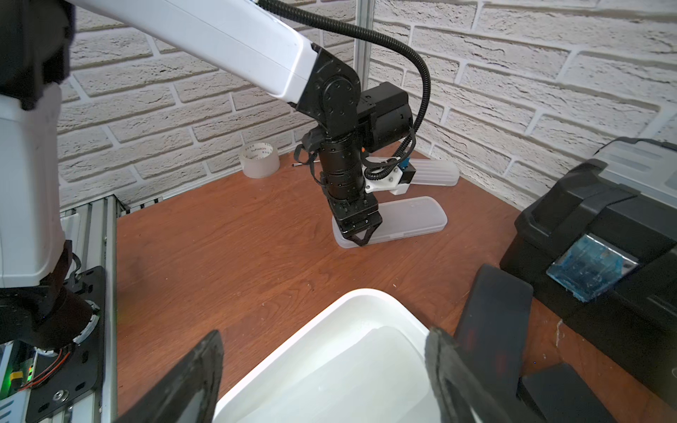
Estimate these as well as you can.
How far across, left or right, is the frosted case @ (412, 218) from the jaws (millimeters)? 165 millimeters right, roughly.
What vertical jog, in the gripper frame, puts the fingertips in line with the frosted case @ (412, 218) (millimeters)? You'd move 138 millimeters down.
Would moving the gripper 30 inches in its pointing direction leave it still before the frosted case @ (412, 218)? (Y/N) N
